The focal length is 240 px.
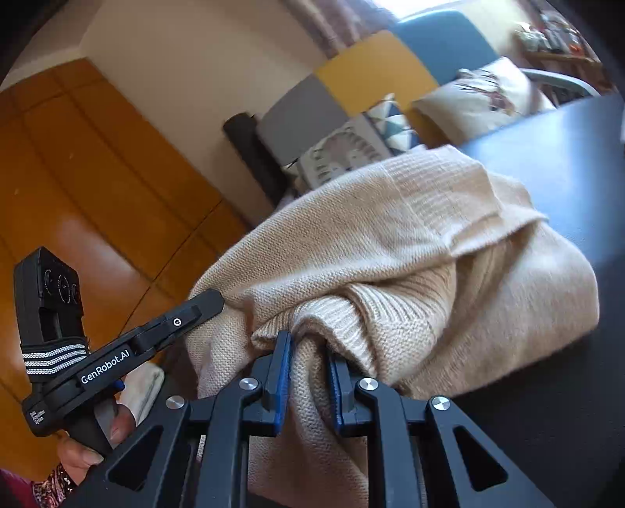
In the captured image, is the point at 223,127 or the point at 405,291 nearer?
the point at 405,291

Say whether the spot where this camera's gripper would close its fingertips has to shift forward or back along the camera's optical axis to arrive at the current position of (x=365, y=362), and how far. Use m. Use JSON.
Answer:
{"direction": "back", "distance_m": 0.048}

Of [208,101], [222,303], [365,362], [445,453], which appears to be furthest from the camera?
[208,101]

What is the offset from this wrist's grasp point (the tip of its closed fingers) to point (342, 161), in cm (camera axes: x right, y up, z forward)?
(11.9, 41.2, 63.4)

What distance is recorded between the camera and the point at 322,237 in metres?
0.125

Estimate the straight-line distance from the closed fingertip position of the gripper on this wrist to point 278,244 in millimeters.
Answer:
54

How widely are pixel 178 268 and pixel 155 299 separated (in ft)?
0.651

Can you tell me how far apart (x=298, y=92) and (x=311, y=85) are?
0.060m

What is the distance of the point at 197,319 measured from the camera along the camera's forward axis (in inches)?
5.26

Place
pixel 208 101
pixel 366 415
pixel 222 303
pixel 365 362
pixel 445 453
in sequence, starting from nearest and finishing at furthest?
pixel 445 453 < pixel 366 415 < pixel 365 362 < pixel 222 303 < pixel 208 101

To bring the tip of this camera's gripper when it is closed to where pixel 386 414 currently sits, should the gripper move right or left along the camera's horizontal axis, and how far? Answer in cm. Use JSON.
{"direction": "right", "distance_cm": 2.1}

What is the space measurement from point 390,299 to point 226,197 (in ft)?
4.889

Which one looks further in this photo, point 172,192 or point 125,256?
point 172,192

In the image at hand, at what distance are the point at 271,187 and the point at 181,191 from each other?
518mm

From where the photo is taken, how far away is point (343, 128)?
0.730 meters

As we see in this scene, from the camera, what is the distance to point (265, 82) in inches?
36.08

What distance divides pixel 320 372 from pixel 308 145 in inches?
37.60

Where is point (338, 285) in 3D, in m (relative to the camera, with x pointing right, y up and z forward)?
(0.014, -0.006, 0.106)

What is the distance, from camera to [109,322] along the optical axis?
636mm

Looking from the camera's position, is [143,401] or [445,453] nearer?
[445,453]

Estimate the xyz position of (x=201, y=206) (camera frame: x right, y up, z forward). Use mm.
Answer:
(-593, 361, 1221)

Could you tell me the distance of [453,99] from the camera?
1.677 feet

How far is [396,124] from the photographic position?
652 millimetres

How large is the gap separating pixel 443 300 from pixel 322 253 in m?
0.065

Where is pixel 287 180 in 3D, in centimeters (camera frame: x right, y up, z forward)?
(-9.5, 41.9, 106.1)

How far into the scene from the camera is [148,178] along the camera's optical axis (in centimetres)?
96.7

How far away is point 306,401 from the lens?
0.080 m
